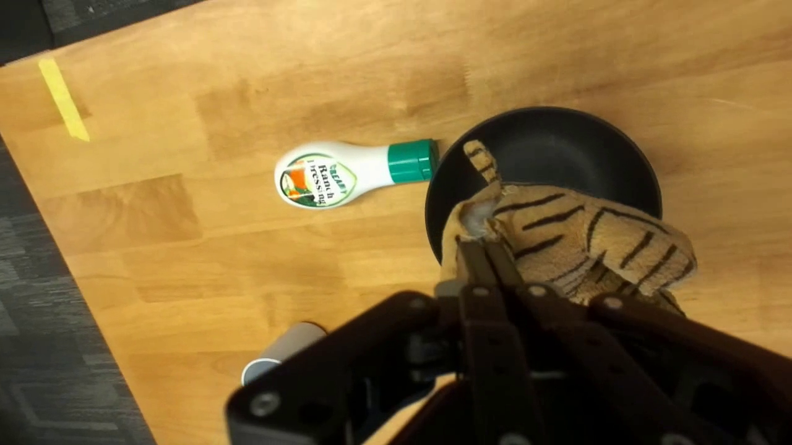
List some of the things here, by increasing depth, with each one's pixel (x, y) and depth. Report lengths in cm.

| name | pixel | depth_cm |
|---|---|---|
| black bowl | [575, 149] | 36.2 |
| ranch dressing bottle | [314, 175] | 40.4 |
| yellow tape strip | [49, 70] | 48.6 |

